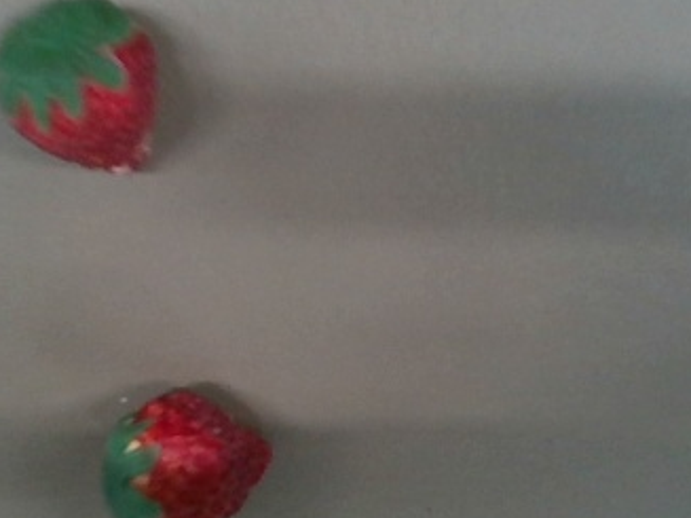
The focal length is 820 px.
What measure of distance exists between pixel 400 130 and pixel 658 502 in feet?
0.382

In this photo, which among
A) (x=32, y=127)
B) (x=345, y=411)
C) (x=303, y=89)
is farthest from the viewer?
(x=345, y=411)

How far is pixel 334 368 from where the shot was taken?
0.194m

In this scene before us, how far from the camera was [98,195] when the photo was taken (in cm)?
17.6

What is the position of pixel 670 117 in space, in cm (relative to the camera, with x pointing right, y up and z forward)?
(7.0, 3.1, 18.3)

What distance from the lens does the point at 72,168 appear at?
0.568 feet

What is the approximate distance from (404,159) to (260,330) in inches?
2.00

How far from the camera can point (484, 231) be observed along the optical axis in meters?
0.186

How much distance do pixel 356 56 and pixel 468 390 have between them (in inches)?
3.26

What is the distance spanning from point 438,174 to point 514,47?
0.100 feet

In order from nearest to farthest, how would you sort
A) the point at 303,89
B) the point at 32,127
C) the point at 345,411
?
the point at 32,127
the point at 303,89
the point at 345,411

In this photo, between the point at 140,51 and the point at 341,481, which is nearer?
the point at 140,51

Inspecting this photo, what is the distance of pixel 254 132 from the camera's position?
0.175 m

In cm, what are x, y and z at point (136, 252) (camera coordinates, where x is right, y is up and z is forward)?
(-4.7, 0.1, 18.1)

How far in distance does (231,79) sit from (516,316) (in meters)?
0.084

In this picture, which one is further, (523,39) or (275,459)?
(275,459)

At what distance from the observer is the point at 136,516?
176mm

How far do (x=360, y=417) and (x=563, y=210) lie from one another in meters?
0.067

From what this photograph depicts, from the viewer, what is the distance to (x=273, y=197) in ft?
0.589

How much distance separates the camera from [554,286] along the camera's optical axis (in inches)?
7.57

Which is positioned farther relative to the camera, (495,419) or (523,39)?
(495,419)

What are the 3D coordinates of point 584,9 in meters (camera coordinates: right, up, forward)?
(0.049, 0.052, 0.174)

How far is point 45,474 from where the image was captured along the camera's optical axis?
0.195 metres
